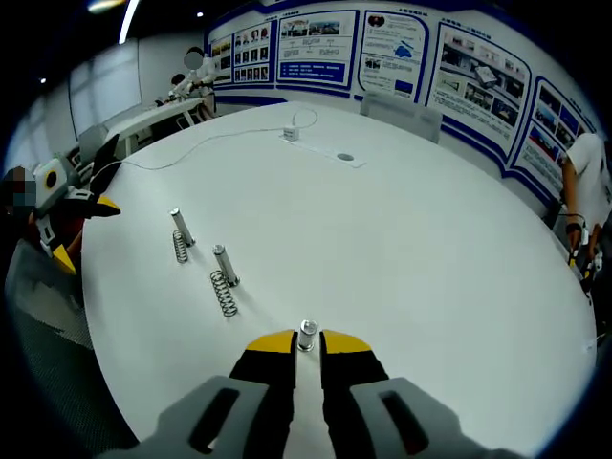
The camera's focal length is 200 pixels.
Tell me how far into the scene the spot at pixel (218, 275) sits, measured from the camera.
roughly 20.7 cm
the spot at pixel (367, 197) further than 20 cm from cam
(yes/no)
yes
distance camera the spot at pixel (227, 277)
roughly 19.5 cm
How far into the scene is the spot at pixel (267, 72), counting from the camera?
roughly 221.6 cm
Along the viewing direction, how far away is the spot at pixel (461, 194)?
roughly 40.4 cm
